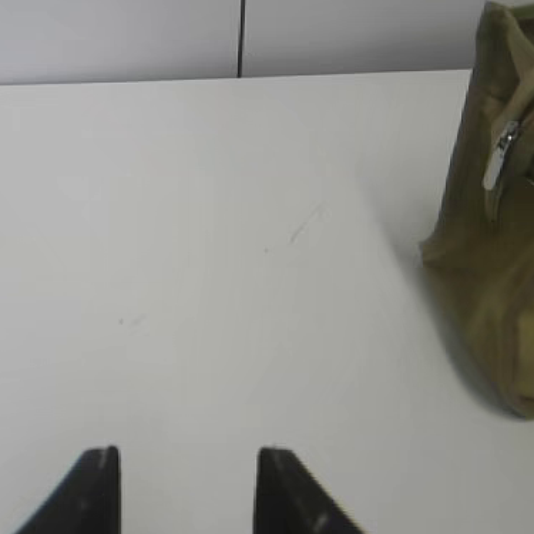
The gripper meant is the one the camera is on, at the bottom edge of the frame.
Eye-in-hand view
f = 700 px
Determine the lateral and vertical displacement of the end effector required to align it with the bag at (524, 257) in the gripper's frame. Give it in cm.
19.6 right, 3.9 down
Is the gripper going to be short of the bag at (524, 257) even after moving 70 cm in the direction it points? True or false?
False
